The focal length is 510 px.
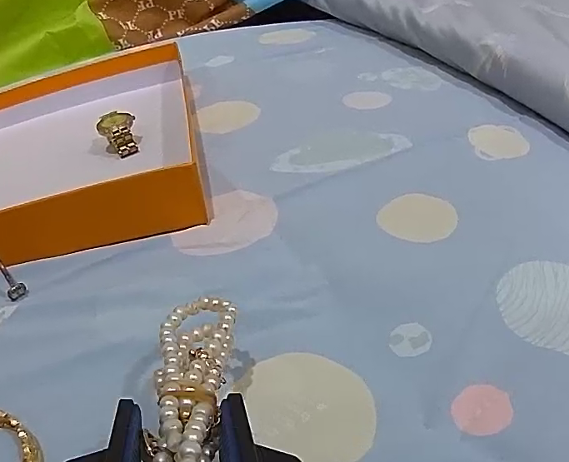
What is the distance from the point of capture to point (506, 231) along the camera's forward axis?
204 millimetres

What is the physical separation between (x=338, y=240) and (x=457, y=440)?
9.7 centimetres

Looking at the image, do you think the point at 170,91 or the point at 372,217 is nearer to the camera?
the point at 372,217

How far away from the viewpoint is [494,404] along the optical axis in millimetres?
142

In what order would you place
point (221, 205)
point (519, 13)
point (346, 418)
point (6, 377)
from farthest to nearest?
point (519, 13), point (221, 205), point (6, 377), point (346, 418)

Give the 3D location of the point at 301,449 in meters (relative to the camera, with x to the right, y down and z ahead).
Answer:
(0.007, 0.061, 0.137)

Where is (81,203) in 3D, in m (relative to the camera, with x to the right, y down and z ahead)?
(-0.085, -0.013, 0.207)

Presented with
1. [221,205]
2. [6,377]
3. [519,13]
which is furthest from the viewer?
[519,13]

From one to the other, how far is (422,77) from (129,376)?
280 millimetres

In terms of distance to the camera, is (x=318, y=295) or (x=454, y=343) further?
(x=318, y=295)

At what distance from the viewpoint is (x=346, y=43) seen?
414mm

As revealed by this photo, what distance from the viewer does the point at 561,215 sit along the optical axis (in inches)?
8.22

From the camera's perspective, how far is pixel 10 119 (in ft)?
1.198

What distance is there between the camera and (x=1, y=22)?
1.452ft

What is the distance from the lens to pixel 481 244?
0.199m

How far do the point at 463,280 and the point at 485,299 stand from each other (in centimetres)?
1.2

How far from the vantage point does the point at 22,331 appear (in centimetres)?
18.4

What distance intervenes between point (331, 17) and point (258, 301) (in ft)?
1.294

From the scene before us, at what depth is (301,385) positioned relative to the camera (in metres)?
0.155

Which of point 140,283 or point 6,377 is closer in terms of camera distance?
point 6,377

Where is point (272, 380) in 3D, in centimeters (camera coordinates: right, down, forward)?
(-0.3, 4.7, 15.7)

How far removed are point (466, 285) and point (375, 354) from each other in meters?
0.047

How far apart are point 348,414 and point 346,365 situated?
18mm
